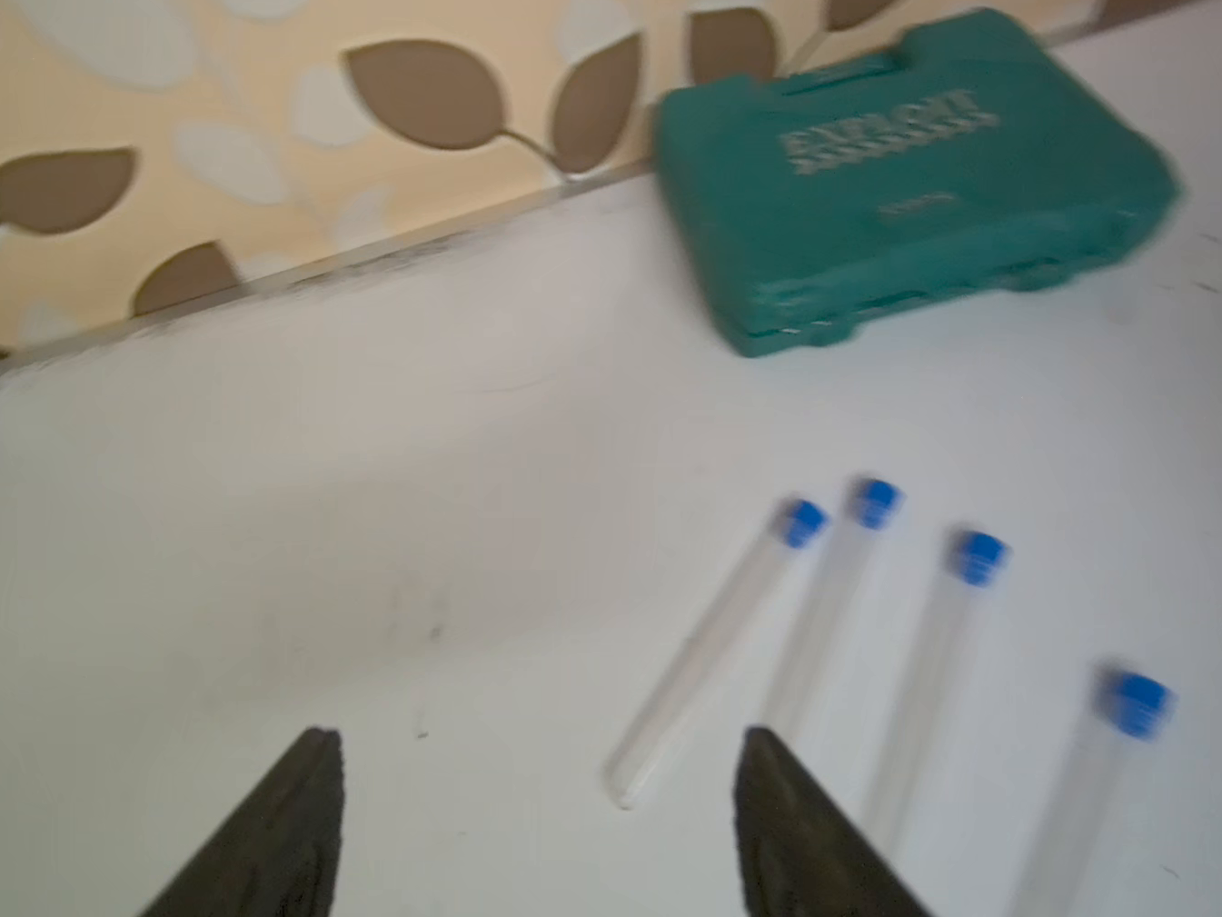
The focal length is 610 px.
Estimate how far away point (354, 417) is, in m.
0.391
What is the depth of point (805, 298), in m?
0.322
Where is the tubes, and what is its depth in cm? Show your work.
Location: (698, 655)
Edge pixels: (609, 794), (811, 501)
Size in the image = √((811 - 609)² + (794 - 501)²) = 356 px
Physical size ≈ 16.1 cm
Distance = focal length · physical size / size in the image = 610 · 16.1 / 356 = 27.6 cm
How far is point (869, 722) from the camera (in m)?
0.266
